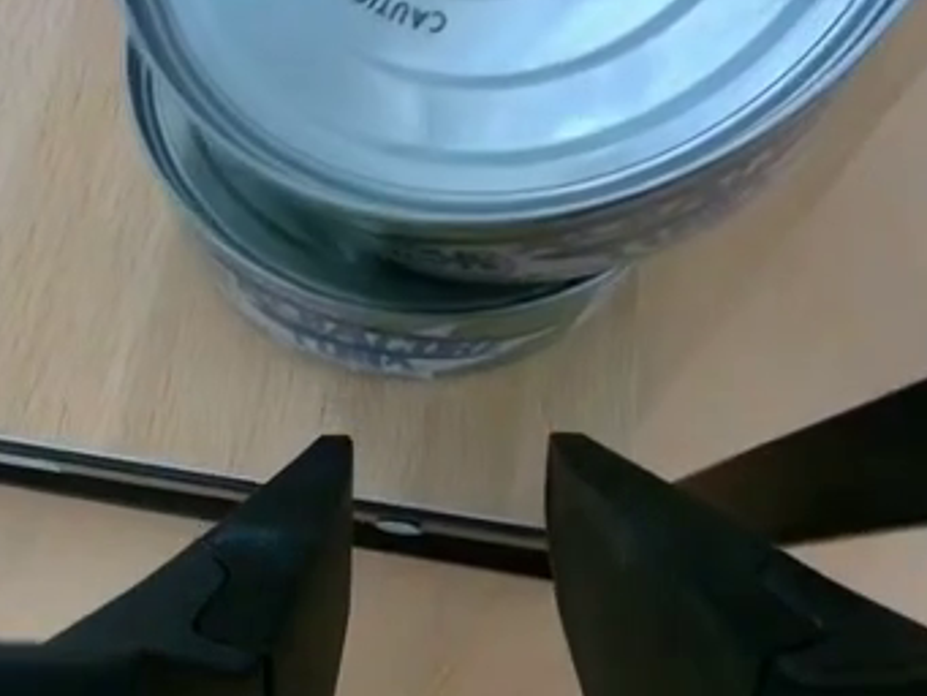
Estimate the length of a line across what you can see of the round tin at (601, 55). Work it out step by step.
Actual size ≈ 7.1 cm
Edge pixels: (148, 55), (863, 55)
Size in the image = 863 - 148 = 715 px
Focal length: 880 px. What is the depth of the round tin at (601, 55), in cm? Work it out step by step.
Depth = focal length · actual size / size in the image = 880 · 7.1 / 715 = 8.7 cm
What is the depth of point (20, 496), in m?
0.179
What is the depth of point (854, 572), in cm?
17.4
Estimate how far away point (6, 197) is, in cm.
19.9
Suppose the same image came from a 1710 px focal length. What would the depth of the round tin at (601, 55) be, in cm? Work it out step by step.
Depth = focal length · actual size / size in the image = 1710 · 7.1 / 715 = 17.0 cm
